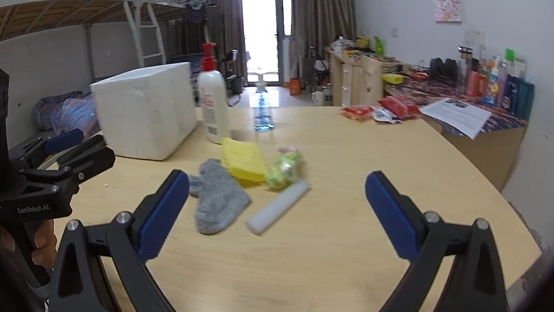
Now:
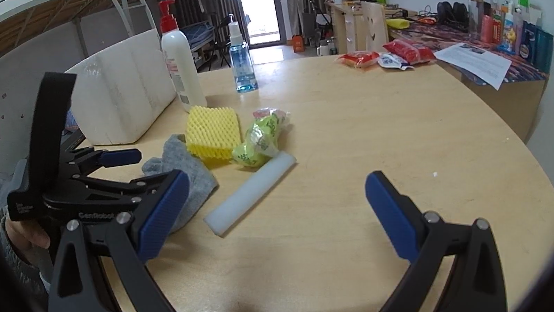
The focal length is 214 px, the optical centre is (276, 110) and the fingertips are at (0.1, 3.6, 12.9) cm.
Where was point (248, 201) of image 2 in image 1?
[278, 212]
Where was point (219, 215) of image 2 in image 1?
[257, 220]
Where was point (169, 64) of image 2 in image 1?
[205, 98]
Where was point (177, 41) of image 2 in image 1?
[215, 80]
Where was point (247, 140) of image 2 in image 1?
[276, 168]
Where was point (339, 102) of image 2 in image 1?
[342, 147]
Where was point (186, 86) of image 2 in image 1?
[218, 120]
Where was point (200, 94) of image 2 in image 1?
[227, 128]
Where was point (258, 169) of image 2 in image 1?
[282, 191]
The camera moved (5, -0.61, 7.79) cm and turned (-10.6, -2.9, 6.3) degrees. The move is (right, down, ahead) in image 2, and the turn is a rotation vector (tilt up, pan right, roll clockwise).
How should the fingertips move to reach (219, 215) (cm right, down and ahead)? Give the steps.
Match in image 1: (257, 220)
Lens distortion: too large to triangulate
Estimated depth: about 16.1 cm
Right of the camera: about -4.9 cm
Down from the camera: about 8.8 cm
From the fingertips = (right, down, depth) - fingertips = (-4.9, 8.8, 16.1) - (0.1, 3.6, 12.9) = (-5.0, 5.2, 3.2) cm
Would the fingertips close on that exact spot? no
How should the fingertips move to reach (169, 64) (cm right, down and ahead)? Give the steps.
Match in image 1: (205, 98)
Lens distortion: too large to triangulate
Estimated depth: about 30.3 cm
Right of the camera: about -17.0 cm
Down from the camera: about -7.4 cm
From the fingertips = (right, down, depth) - fingertips = (-17.0, -7.4, 30.3) - (0.1, 3.6, 12.9) = (-17.1, -11.0, 17.4) cm
Would the fingertips close on that exact spot? no
